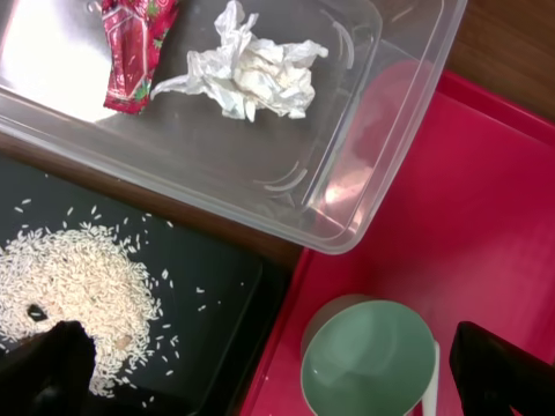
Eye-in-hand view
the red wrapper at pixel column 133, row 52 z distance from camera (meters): 0.27
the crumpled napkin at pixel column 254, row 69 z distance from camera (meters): 0.27
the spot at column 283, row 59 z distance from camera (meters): 0.26
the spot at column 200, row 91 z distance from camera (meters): 0.27
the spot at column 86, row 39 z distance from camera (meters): 0.27
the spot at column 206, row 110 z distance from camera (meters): 0.30
